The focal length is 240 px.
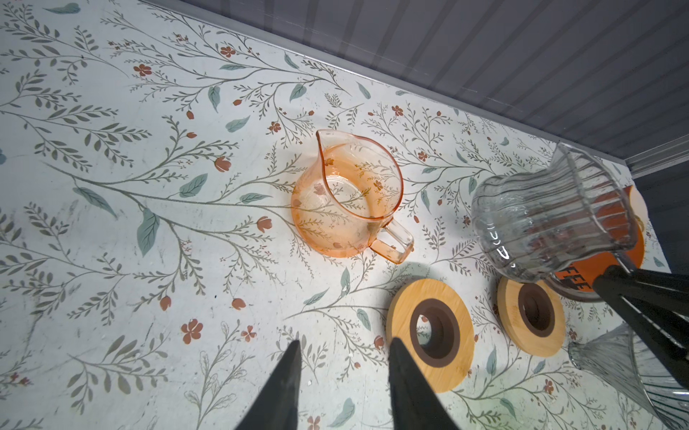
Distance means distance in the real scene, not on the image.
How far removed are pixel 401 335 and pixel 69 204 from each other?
31.2 centimetres

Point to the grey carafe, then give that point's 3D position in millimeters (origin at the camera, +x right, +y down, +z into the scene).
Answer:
(551,219), at (174, 4, 203)

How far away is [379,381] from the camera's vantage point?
24.1 cm

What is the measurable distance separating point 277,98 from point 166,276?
0.219 metres

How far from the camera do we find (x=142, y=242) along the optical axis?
211 mm

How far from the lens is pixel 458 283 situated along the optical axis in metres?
0.307

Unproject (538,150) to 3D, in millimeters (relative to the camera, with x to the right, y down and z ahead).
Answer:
(367, -115, 458)

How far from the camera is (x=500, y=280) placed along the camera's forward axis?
0.311 meters

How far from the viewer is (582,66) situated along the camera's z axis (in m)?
0.388

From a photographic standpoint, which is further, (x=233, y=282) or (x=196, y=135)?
(x=196, y=135)

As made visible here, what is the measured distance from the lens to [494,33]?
1.149 ft

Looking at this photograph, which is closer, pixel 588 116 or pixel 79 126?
pixel 79 126

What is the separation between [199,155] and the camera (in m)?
0.250

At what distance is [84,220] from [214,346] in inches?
5.79

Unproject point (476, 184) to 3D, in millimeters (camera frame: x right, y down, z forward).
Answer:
(204, -44, 373)

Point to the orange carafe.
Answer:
(346,197)

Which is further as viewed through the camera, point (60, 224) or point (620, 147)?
point (620, 147)

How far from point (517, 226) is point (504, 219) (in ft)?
0.040

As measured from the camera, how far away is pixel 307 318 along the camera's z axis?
0.775ft
